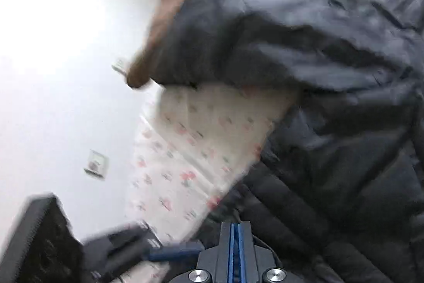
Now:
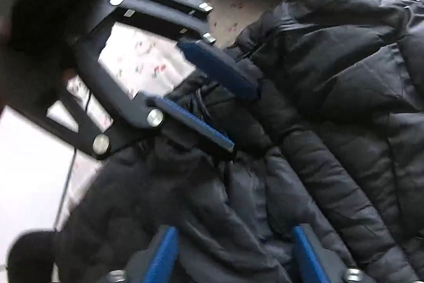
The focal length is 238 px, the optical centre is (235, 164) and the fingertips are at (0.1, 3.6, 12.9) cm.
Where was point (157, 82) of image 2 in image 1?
[191, 192]
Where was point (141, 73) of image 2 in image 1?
[171, 181]
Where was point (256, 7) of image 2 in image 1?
[266, 98]
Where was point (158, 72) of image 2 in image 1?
[188, 180]
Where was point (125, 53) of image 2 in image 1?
[145, 155]
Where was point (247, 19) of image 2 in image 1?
[261, 112]
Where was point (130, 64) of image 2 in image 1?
[156, 171]
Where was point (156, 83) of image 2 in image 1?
[190, 193]
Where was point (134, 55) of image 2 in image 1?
[156, 160]
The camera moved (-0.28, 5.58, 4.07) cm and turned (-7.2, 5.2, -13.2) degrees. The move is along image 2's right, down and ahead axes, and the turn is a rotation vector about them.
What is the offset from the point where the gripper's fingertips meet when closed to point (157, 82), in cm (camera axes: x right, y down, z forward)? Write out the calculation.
In image 1: (191, 192)
Lens distortion: too large to triangulate
Depth ≈ 20.0 cm
Right of the camera ≈ -7.1 cm
Down from the camera ≈ -7.4 cm
From the fingertips = (right, down, depth) - fingertips = (-7.1, -7.4, 20.0) - (0.1, 3.6, 12.9) = (-7.2, -11.0, 7.1) cm
Would closing now pinch that exact spot? no
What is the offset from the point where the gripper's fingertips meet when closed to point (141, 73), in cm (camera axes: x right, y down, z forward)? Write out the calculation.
In image 1: (171, 181)
Lens distortion: too large to triangulate
Depth ≈ 21.7 cm
Right of the camera ≈ -9.6 cm
Down from the camera ≈ -9.2 cm
From the fingertips = (right, down, depth) - fingertips = (-9.6, -9.2, 21.7) - (0.1, 3.6, 12.9) = (-9.7, -12.8, 8.8) cm
Would closing now pinch that exact spot? no
